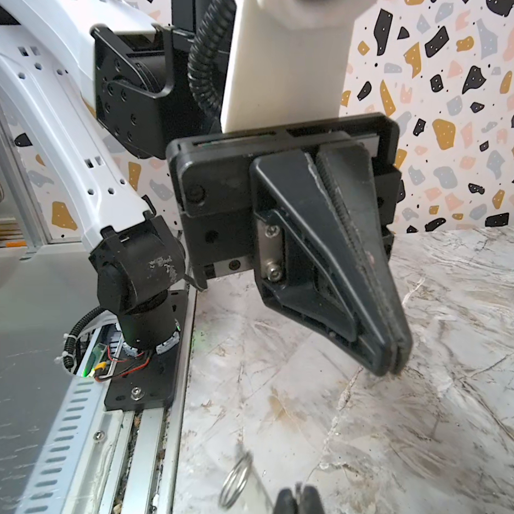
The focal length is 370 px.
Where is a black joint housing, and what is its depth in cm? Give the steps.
Location: (145, 267)
Edge pixels: (127, 228), (149, 305)
Apparent span = sqrt((149 - 127)**2 + (305 - 228)**2) = 80 px
True span ~ 7.8 cm
Depth = focal length * true span / apparent span = 370 * 7.8 / 80 = 36.1 cm
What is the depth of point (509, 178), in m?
0.777
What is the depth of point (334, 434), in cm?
37.1
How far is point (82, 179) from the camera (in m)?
0.348
